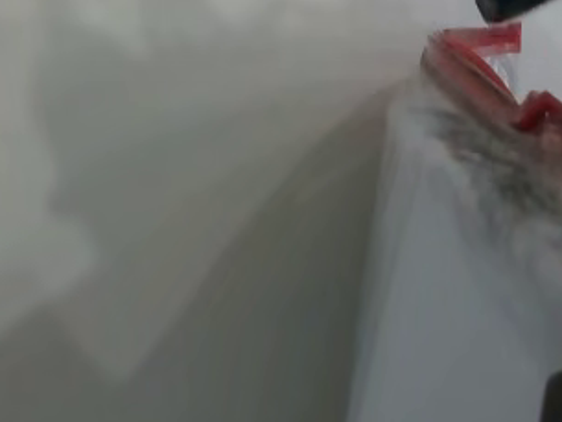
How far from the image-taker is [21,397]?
213 millimetres

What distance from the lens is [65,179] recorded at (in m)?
0.24

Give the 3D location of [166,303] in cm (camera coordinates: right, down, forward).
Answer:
(-2.5, 2.0, 24.3)

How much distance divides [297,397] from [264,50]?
0.09 metres

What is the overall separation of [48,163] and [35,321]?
0.118ft

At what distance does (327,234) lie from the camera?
284 mm

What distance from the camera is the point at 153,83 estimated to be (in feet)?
0.87

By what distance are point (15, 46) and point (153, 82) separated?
0.04m

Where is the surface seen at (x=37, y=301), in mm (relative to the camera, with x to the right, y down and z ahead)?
(-48, 18, 223)

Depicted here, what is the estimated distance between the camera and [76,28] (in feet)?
0.84

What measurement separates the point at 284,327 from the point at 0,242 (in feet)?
0.24

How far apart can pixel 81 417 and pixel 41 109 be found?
67 millimetres

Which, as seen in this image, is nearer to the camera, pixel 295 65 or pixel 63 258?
pixel 63 258

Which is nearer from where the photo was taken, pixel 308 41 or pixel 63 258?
pixel 63 258

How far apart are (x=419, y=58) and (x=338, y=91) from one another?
4.1 centimetres

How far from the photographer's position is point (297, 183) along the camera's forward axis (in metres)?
0.28

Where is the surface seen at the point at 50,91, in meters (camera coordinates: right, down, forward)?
(-0.050, -0.026, 0.244)

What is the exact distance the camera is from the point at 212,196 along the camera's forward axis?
26.4 cm

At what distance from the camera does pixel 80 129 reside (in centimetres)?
24.5

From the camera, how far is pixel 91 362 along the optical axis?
0.23 m
